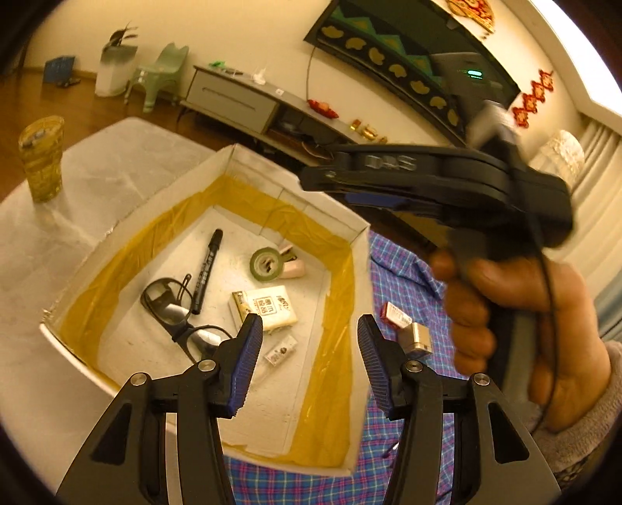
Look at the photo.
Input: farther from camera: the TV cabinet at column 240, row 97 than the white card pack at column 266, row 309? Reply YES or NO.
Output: YES
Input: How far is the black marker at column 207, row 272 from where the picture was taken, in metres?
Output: Roughly 0.275 m.
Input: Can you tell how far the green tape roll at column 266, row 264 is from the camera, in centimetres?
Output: I'd say 32.4 cm.
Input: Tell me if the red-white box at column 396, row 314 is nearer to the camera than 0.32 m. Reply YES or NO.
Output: NO
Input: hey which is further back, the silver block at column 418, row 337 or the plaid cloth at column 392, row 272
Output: The plaid cloth.
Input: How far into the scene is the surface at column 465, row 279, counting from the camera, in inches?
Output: It's roughly 4.3 in from the lens.
